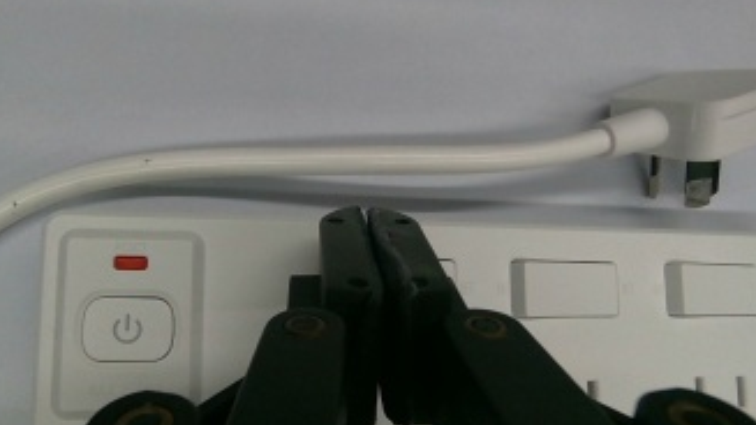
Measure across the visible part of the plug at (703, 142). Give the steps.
Actual size ~ 3.9 cm
Edge pixels: (703, 72), (703, 204)
Apparent size = 204 - 72 = 132 px
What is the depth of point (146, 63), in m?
0.14
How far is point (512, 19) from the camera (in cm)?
15.7
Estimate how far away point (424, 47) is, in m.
0.15
